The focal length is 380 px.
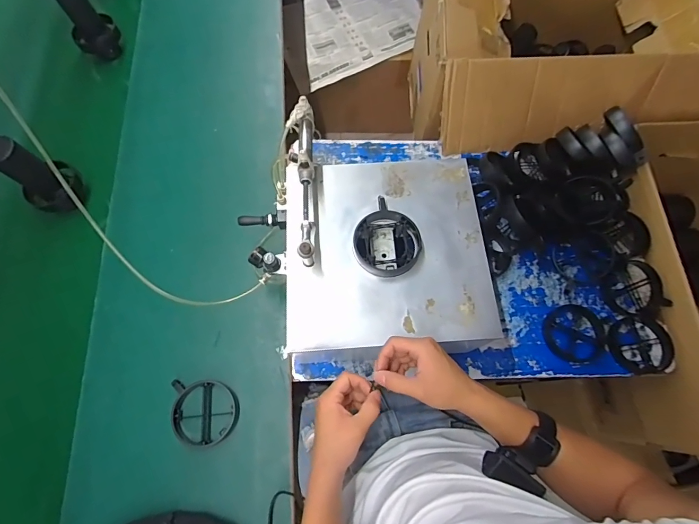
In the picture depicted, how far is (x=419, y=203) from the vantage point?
0.60m

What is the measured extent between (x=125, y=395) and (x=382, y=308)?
17.62 inches

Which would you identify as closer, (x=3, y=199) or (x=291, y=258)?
(x=291, y=258)

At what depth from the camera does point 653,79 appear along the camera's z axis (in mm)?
781

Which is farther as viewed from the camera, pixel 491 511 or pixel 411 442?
pixel 411 442

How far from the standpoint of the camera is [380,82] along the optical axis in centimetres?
151.6

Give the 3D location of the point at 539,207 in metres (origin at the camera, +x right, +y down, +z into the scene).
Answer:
(0.355, -0.103, 0.712)

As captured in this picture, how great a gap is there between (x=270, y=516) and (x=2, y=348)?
1.886 feet

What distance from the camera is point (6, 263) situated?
0.72 m

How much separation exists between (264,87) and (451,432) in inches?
31.27

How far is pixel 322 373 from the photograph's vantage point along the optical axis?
66.5cm

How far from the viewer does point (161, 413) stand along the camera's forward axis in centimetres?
61.2

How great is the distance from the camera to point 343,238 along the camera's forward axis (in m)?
0.59

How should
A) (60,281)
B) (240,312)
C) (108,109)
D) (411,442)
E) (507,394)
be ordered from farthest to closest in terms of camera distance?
(507,394)
(108,109)
(60,281)
(240,312)
(411,442)

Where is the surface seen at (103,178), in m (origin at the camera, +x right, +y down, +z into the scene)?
(-0.521, -0.176, 0.804)

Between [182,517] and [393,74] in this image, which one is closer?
[182,517]

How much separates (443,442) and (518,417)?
148 millimetres

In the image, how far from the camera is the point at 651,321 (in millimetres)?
705

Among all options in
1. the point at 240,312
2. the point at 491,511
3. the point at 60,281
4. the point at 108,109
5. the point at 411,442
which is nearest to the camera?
the point at 491,511

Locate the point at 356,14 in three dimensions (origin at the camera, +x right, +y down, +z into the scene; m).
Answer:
(0.027, -0.937, 1.438)

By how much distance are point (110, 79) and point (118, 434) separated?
0.78m

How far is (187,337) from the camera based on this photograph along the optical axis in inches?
25.92

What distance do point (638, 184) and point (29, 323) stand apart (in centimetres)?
123.3
